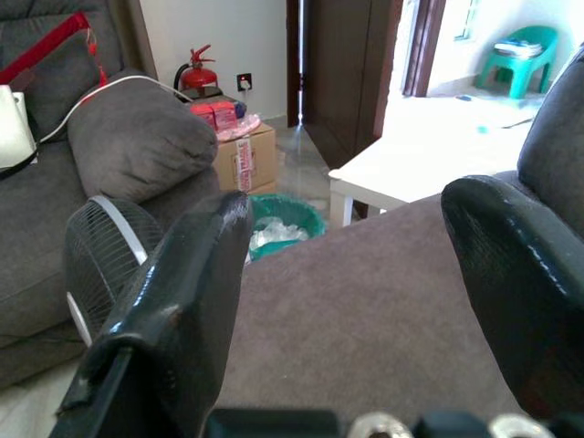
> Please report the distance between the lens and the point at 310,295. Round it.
35 cm
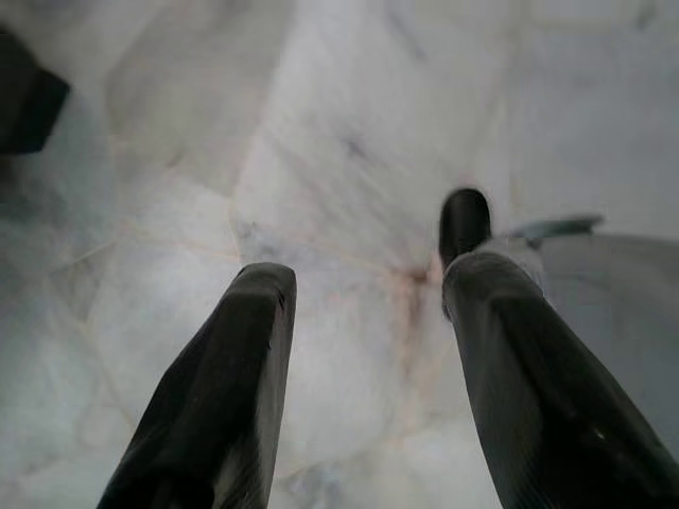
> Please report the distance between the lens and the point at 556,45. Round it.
59 cm
